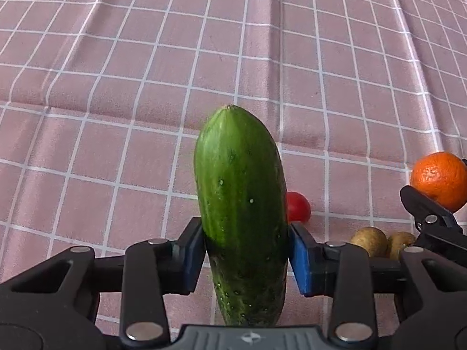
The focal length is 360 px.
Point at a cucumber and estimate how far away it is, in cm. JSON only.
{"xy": [240, 201], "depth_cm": 11.0}
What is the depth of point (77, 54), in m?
0.28
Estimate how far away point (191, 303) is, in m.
0.21
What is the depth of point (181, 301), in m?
0.21
